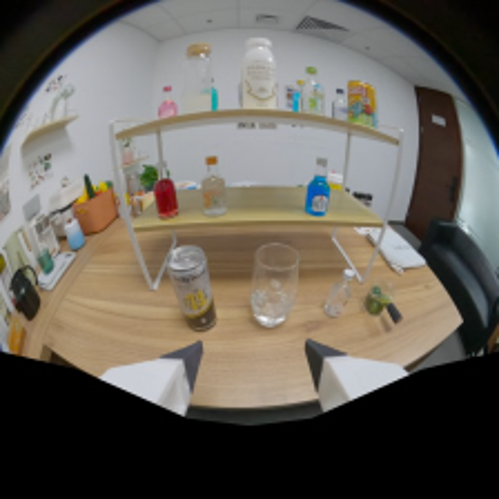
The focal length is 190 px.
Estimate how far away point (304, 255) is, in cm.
49.5
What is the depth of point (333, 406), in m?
0.061
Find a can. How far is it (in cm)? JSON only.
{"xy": [192, 288], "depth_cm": 24.9}
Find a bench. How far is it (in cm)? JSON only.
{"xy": [112, 324], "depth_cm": 29.9}
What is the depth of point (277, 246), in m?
0.287
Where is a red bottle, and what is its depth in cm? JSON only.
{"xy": [165, 197], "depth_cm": 29.2}
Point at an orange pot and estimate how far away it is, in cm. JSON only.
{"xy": [96, 210], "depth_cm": 57.2}
